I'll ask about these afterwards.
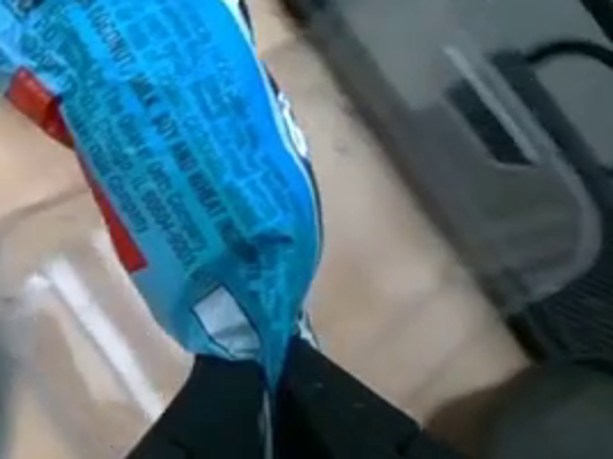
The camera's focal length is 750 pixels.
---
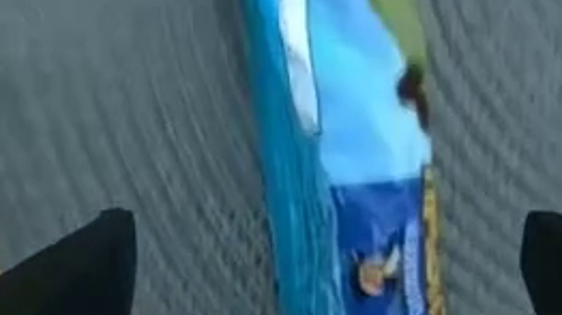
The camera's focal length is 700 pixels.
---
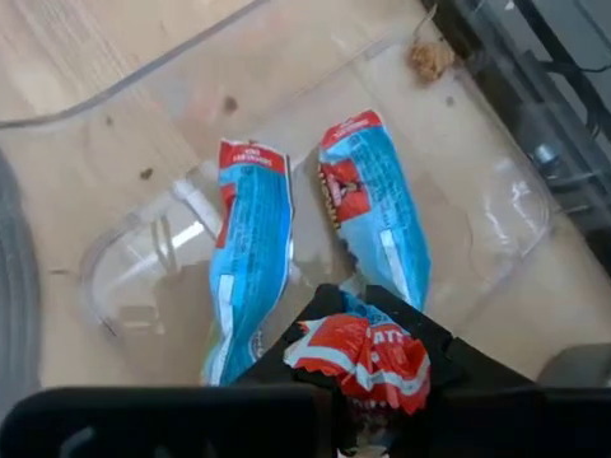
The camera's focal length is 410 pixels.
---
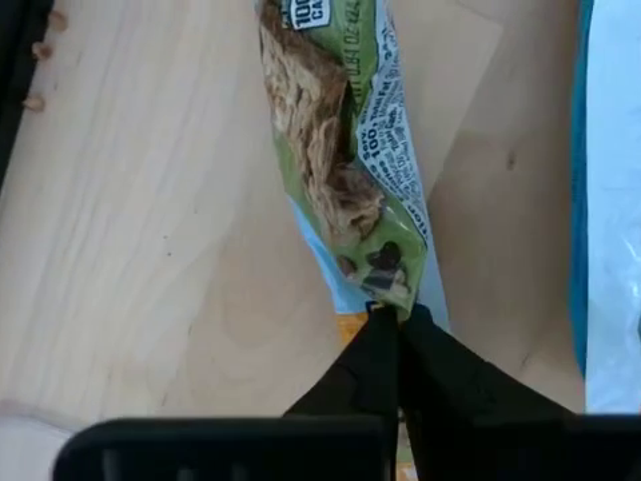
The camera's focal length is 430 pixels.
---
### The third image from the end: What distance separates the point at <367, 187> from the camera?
11.7 cm

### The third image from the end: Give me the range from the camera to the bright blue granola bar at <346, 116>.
11.6 cm

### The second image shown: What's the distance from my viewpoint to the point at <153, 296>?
14.3 cm

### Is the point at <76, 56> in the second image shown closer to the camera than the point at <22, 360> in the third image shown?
yes

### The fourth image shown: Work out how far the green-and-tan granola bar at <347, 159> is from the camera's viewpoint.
9.9 cm

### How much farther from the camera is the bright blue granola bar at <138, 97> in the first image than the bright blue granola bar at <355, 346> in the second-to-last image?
2.2 cm

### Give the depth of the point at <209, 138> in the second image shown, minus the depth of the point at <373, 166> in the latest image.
4.5 cm

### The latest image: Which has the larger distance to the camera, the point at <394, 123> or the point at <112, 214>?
the point at <112, 214>

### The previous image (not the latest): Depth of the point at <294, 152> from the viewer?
21.2 cm

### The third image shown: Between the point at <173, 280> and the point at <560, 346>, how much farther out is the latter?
3.9 cm

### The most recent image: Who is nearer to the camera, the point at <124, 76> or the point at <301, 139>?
the point at <301, 139>

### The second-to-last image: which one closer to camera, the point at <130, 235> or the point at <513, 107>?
the point at <130, 235>

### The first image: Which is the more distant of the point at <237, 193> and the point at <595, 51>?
the point at <595, 51>

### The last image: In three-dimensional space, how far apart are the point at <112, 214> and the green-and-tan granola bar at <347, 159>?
7.3 cm

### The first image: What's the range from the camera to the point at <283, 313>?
9.6 cm

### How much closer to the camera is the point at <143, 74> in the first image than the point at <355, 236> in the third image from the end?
2.4 cm

